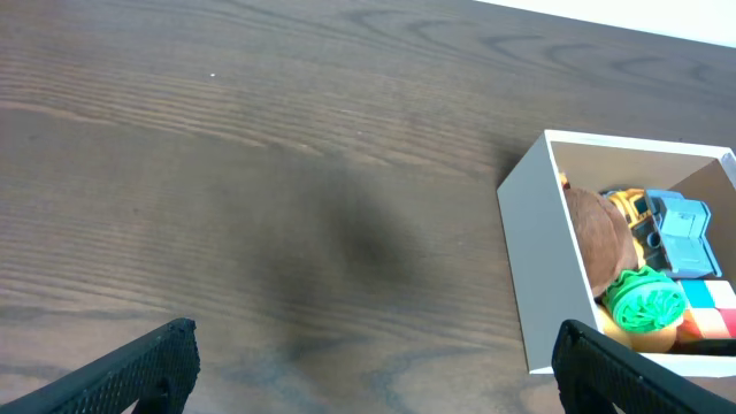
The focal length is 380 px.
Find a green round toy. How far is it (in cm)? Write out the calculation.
Location: (645, 297)
Edges: (620, 325), (668, 277)
Apparent span = √((668 − 620)² + (325 − 277)²) = 68 px
Actual span ≈ 5.0 cm
Depth = focal length × actual span ÷ apparent span = 380 × 5.0 ÷ 68 = 27.9 cm
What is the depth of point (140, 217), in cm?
34.1
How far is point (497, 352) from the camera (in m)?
0.325
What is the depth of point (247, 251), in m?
0.340
